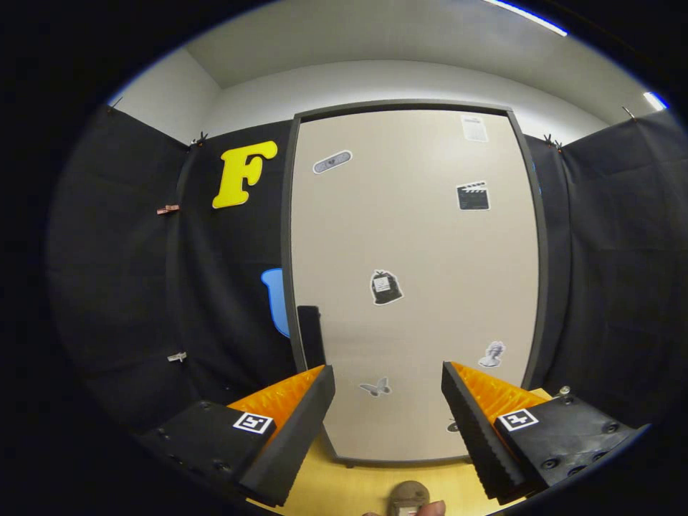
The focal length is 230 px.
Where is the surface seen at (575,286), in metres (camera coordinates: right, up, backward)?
(1.068, -0.143, -0.694)

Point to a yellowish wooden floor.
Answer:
(325,491)

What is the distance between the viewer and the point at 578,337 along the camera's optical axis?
62.5 cm

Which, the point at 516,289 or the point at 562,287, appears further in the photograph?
the point at 562,287

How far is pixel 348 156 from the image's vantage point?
322 mm

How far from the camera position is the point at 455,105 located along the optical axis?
27.6 cm

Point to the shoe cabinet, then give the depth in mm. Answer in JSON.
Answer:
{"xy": [415, 287], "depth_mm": 297}

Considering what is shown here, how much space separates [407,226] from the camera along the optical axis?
0.30 m

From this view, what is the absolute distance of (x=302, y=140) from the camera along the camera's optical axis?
34.6 centimetres

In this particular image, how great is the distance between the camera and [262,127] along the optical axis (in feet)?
2.91

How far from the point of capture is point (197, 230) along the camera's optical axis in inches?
34.11

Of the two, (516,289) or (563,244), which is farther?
(563,244)

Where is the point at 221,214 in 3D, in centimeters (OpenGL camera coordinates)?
(-52.3, 20.9, -88.5)

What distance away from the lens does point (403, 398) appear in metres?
0.30

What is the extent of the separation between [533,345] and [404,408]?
241 millimetres

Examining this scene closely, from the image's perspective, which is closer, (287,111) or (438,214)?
(438,214)

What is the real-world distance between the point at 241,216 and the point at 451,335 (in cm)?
87.9

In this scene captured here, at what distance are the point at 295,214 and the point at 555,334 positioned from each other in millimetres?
1271

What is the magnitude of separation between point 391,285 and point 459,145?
257 mm
